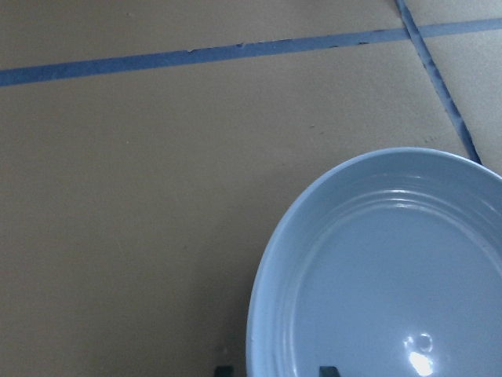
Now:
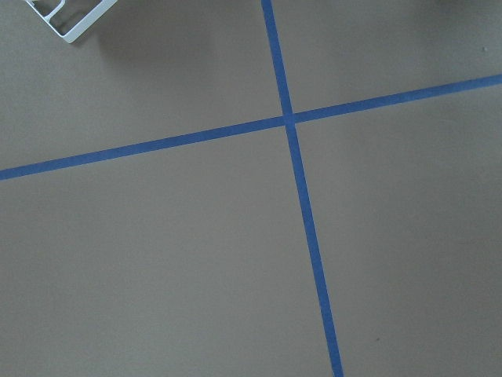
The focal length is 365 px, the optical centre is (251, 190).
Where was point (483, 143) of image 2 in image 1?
[127, 166]
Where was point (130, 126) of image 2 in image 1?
out of view
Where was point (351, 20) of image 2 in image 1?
out of view
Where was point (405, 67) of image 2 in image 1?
out of view
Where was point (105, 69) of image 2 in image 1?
out of view
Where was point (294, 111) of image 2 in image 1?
out of view
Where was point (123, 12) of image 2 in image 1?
out of view
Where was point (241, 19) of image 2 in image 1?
out of view
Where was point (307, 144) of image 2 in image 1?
out of view
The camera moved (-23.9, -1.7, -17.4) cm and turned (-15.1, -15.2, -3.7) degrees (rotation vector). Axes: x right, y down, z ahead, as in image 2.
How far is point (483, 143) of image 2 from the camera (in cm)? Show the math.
Match in image 1: (127, 166)
Lens distortion: small
Corrected for the turn = (127, 166) rotated by (15.1, 15.2, 3.7) degrees = (230, 64)
Parallax in x = 230 − 483 = -253 px
Pixels from centre = 230 − 251 = -21 px
Depth = (focal length × move right − pixels from centre × move ahead) / parallax = (365 × (-23.9) − (-21) × (-17.4)) / (-253) = (-8723.5 − 365.4) / (-253) = -9088.9 / (-253) = 35.9 cm
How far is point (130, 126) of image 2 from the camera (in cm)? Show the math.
Match in image 1: out of view, so can't triangulate
Depth by eye ≈ 36.7 cm
